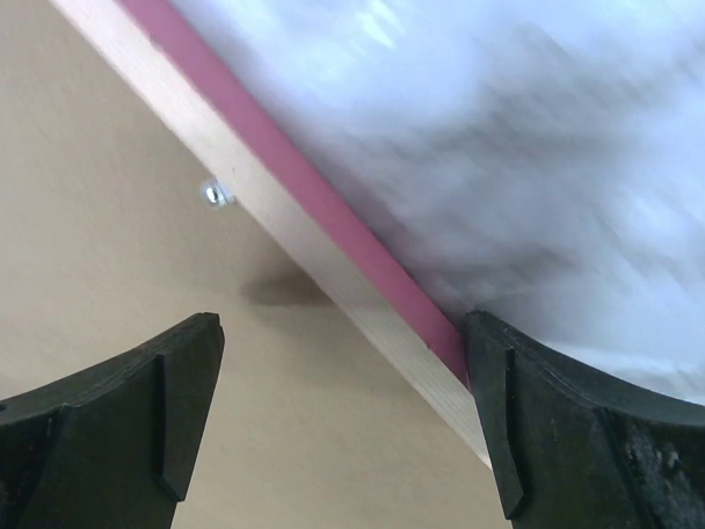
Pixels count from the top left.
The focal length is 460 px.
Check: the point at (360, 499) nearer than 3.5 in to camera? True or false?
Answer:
false
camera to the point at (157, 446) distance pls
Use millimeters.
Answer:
103
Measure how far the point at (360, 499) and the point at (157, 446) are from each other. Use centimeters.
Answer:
14.4
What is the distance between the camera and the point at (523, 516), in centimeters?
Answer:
9.9
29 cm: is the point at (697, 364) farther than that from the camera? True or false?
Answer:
false
